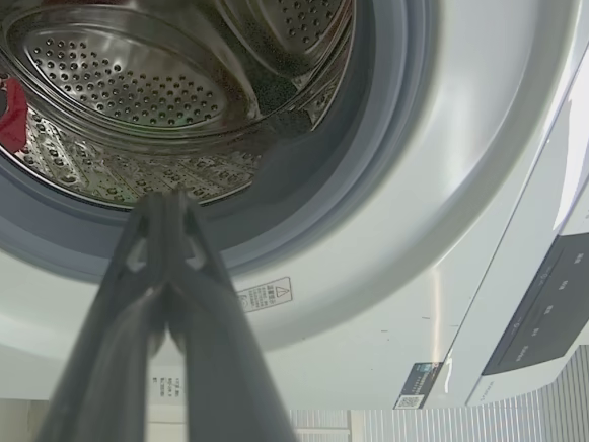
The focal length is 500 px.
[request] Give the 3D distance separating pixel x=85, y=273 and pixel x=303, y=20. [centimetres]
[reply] 43.9 cm
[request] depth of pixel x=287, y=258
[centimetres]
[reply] 39.2 cm
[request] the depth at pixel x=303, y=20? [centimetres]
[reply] 64.2 cm
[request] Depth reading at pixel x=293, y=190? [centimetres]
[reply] 38.3 cm
